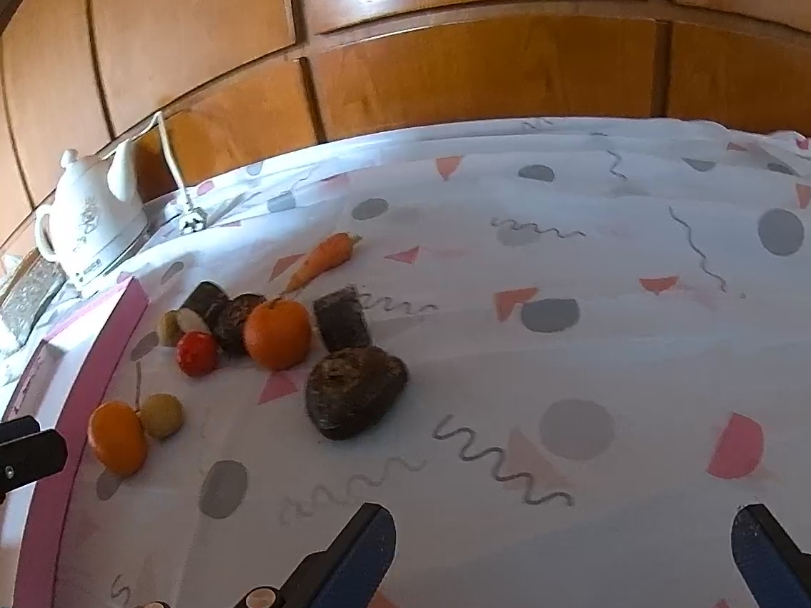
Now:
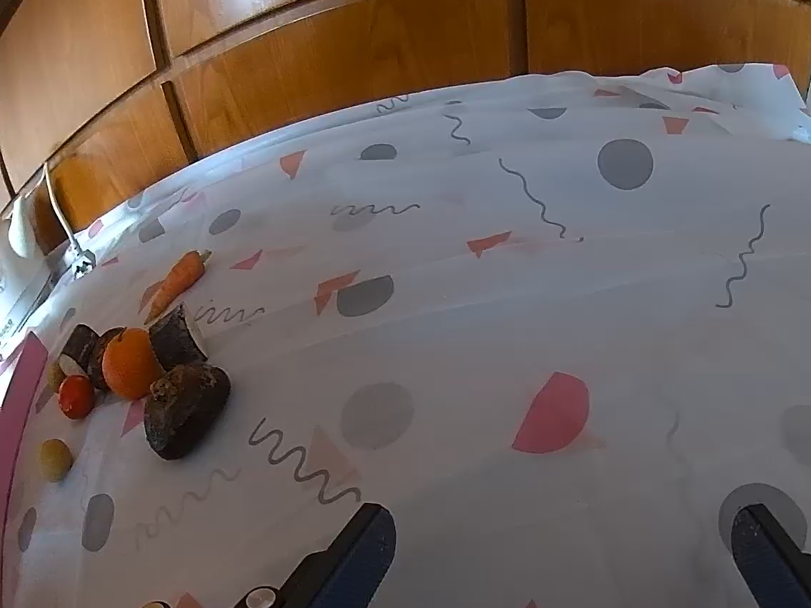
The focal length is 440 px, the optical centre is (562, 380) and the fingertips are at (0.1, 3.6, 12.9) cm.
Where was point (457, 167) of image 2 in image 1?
[621, 205]
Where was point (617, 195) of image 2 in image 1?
[771, 259]
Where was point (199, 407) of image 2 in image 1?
[382, 393]
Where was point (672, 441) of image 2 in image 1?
out of view
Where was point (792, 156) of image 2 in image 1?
out of view
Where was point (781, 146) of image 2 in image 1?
out of view
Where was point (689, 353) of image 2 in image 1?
out of view
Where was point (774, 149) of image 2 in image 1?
out of view
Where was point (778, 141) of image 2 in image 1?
out of view
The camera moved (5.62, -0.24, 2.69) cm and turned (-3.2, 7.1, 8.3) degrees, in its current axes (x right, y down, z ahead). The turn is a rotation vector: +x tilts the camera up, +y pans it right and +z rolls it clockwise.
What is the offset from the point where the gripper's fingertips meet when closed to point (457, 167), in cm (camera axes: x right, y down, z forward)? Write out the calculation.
Match in image 1: (621, 205)
Lens distortion: too large to triangulate
Depth ≈ 25.2 cm
Right of the camera ≈ -6.7 cm
Down from the camera ≈ -13.6 cm
From the fingertips = (right, down, depth) - fingertips = (-6.7, -13.6, 25.2) - (0.1, 3.6, 12.9) = (-6.8, -17.2, 12.3) cm
Between the fingers? no
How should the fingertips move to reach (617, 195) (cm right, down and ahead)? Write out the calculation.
Match in image 1: (771, 259)
Lens distortion: too large to triangulate
Depth ≈ 23.0 cm
Right of the camera ≈ 3.1 cm
Down from the camera ≈ -10.4 cm
From the fingertips = (right, down, depth) - fingertips = (3.1, -10.4, 23.0) - (0.1, 3.6, 12.9) = (3.0, -14.0, 10.1) cm
Between the fingers? no
